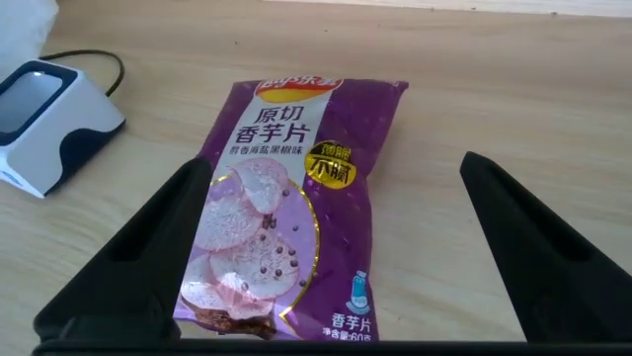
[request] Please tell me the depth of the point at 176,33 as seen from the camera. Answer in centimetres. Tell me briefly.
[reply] I'd say 47.4 cm.
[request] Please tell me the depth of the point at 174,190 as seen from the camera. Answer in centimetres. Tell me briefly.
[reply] I'd say 9.9 cm.
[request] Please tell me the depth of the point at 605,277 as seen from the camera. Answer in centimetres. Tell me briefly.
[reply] I'd say 7.0 cm.
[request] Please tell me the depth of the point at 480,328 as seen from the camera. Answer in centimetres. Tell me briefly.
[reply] I'd say 20.0 cm.
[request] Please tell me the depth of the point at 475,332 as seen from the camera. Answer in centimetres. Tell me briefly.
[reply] I'd say 19.9 cm.
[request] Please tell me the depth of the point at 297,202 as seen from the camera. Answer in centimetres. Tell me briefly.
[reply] I'd say 19.0 cm.
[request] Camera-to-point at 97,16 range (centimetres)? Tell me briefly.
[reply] I'd say 55.0 cm.
